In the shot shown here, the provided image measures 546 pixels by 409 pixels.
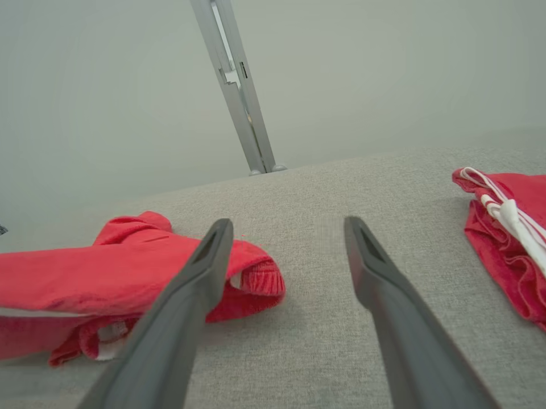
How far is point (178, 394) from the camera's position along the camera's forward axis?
63 mm

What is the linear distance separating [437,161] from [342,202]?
0.14m

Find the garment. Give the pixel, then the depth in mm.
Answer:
(57, 284), 172 mm

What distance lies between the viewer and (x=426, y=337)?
0.06 m

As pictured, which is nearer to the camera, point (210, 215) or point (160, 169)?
point (210, 215)

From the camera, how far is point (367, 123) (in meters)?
0.68

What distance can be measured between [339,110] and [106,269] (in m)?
0.61

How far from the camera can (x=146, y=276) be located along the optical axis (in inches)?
7.50

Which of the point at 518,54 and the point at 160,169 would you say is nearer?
the point at 518,54

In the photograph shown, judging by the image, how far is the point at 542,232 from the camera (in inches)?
7.04

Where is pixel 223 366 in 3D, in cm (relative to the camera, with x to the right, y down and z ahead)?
(-3.3, 11.1, 19.1)

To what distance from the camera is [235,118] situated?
27.83 inches

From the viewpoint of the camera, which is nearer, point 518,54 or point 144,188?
point 518,54

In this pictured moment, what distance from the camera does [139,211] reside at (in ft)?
1.44

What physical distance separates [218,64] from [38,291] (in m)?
0.60

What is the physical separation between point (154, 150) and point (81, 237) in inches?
16.61

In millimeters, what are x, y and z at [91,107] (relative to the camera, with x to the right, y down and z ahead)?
(-472, -253, 727)

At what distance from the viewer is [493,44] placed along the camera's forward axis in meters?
0.55
